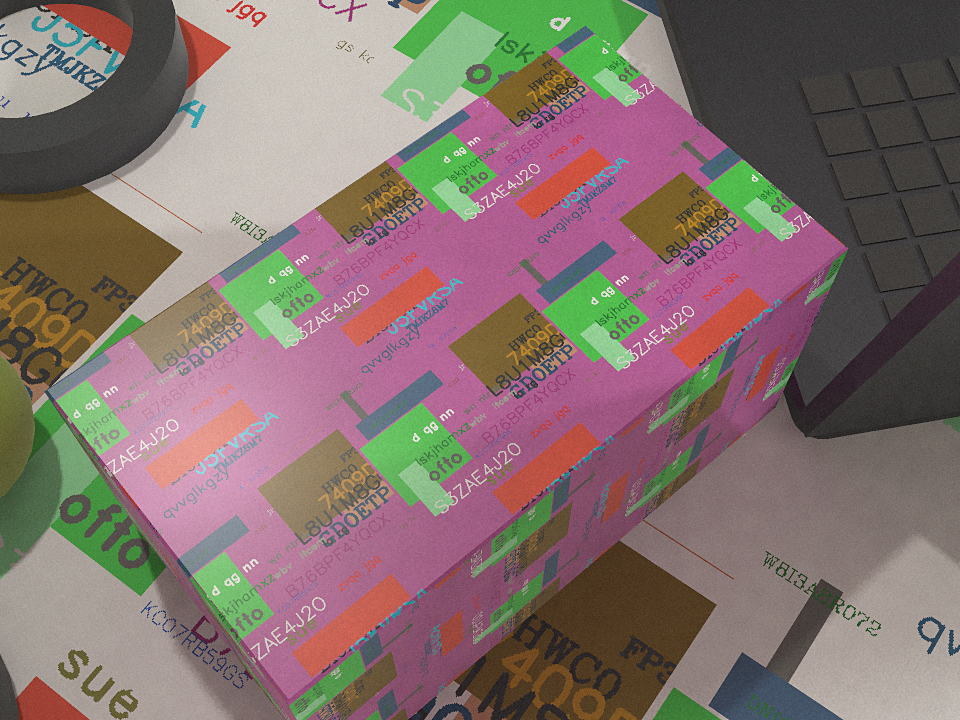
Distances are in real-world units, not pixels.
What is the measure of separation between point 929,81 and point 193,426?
306 millimetres

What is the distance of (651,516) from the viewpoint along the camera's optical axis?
40.4 centimetres

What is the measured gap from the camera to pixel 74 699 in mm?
378

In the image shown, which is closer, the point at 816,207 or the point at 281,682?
the point at 281,682

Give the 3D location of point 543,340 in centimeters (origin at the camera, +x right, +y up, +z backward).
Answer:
(1.6, 0.5, -32.4)

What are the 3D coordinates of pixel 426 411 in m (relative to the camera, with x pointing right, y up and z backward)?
(-0.013, -0.013, -0.314)

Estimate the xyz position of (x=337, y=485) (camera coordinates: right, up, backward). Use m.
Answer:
(-0.034, -0.030, -0.305)

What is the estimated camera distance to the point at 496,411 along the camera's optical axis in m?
0.314

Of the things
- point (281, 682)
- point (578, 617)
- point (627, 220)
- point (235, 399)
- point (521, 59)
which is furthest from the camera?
point (521, 59)

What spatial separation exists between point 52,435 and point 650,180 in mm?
212

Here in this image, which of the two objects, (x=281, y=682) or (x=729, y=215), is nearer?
(x=281, y=682)

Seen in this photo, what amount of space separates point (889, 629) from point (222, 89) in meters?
0.303

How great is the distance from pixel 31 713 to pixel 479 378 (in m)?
0.174

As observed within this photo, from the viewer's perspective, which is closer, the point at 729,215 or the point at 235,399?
the point at 235,399

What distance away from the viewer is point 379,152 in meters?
0.471

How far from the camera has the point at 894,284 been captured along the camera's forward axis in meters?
0.429

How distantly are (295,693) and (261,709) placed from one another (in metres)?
0.102

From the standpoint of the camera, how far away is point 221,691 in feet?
1.244

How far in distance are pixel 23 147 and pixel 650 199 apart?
22.8 cm

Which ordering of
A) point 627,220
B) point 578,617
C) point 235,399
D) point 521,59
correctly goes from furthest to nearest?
point 521,59, point 578,617, point 627,220, point 235,399

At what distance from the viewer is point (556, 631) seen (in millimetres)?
387

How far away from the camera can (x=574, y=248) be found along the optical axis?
13.25 inches

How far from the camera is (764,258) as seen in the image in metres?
0.335
